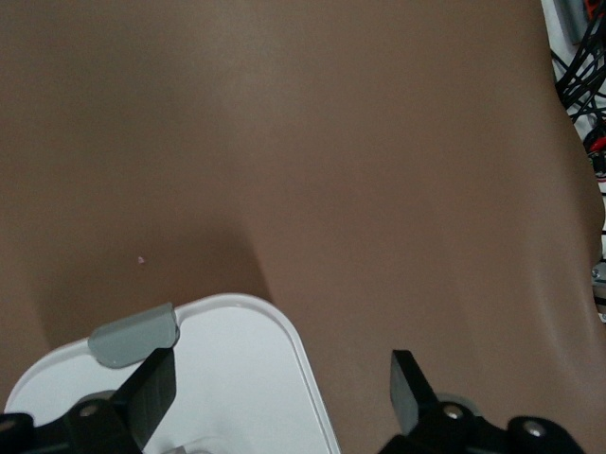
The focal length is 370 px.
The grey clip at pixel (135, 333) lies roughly 16.1 cm from the fingertips.
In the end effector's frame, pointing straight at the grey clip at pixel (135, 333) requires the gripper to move down.
